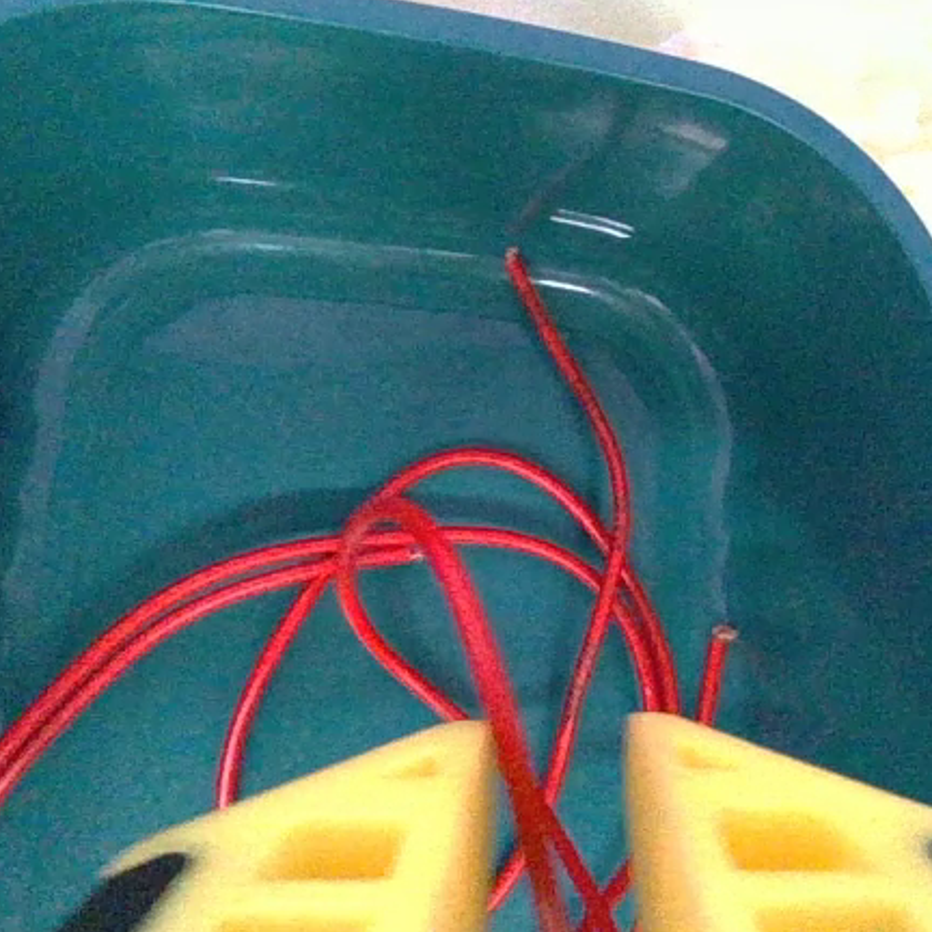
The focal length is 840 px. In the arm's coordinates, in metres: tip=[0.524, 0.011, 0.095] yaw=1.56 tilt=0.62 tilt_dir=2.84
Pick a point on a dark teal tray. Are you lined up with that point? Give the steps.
Dark teal tray: pixel (182, 221)
Spot straight below the gripper: (482, 675)
Error right in the image ≈ -0.057 m
Error up in the image ≈ 0.084 m
Image right, in the arm's axes = (cos(yaw), sin(yaw)) = (cos(1.56), sin(1.56)) = (0.011, 1.000)
Image up, in the arm's axes = (-sin(yaw), cos(yaw)) = (-1.000, 0.011)
Move = error right × image right + error up × image up = -0.057 × (0.011, 1.000) + 0.084 × (-1.000, 0.011) = (-0.085, -0.056) m
New position = tip + move = (0.524, 0.011) + (-0.085, -0.056) = (0.439, -0.045) m
Length of the move = √((-0.085)² + (-0.056)²) = 0.102 m
Lined up (within 0.02 m)? 0.102 ≥ 0.02, so no
